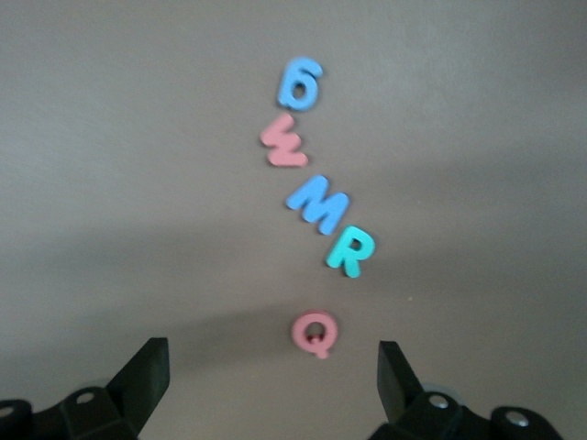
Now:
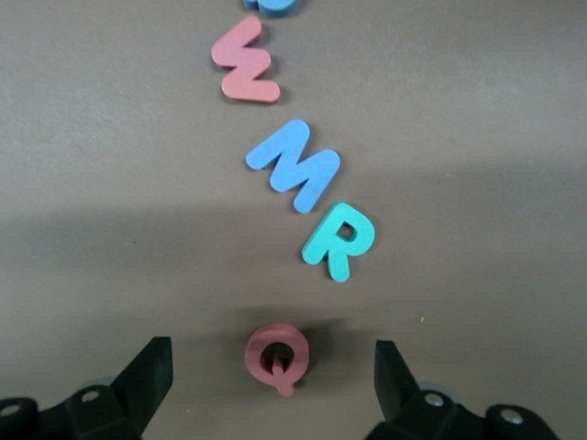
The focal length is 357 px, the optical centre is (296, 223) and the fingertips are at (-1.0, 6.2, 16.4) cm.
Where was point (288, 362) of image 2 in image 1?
[322, 335]
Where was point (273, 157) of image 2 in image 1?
[304, 200]
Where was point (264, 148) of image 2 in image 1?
[297, 195]
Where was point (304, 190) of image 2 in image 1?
[326, 219]
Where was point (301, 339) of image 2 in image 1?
[330, 318]
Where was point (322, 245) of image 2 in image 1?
[339, 254]
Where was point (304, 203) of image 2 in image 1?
[326, 228]
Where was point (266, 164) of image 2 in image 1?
[299, 205]
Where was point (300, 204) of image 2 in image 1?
[323, 229]
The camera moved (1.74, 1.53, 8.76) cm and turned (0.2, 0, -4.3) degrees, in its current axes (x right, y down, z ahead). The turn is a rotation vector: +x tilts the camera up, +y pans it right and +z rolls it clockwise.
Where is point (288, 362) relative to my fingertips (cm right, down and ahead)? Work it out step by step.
Match in image 1: (322, 335)
Lens distortion: small
Corrected for the turn = (322, 335) rotated by (-0.2, 0, 4.3) degrees = (314, 338)
Shift in x = 314 − 288 = 26 px
Pixels from centre = 314 − 296 = 18 px
Depth = (focal length × move right − pixels from centre × move ahead) / shift = (357 × 1.74 − 18 × 8.76) / 26 = (621.18 − 157.68) / 26 = 463.5 / 26 = 17.8 cm
Right of the camera = (x − centre x) × depth / focal length = (288 − 296) × 17.8 / 357 = -0.4 cm
Down from the camera = (y − centre y) × depth / focal length = (362 − 223) × 17.8 / 357 = 6.9 cm
From the fingertips = (right, down, depth) − fingertips = (-0.4, 6.9, 17.8) − (-1.0, 6.2, 16.4) = (0.6, 0.7, 1.4) cm
Between the fingers? maybe
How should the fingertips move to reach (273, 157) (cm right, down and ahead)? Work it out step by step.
Match in image 1: (304, 200)
Lens distortion: small
Corrected for the turn = (304, 200) rotated by (-0.2, 0, 4.3) degrees = (306, 202)
Shift in y = 202 − 157 = 45 px
Pixels from centre = 202 − 223 = -21 px
Depth = (focal length × move down − pixels from centre × move ahead) / shift = (357 × 1.53 − (-21) × 8.76) / 45 = (546.21 − (-183.96)) / 45 = 730.17 / 45 = 16.2 cm
Right of the camera = (x − centre x) × depth / focal length = (273 − 296) × 16.2 / 357 = -1.0 cm
Down from the camera = (y − centre y) × depth / focal length = (157 − 223) × 16.2 / 357 = -3.0 cm
From the fingertips = (right, down, depth) − fingertips = (-1.0, -3.0, 16.2) − (-1.0, 6.2, 16.4) = (0.0, -9.2, -0.2) cm
Between the fingers? no
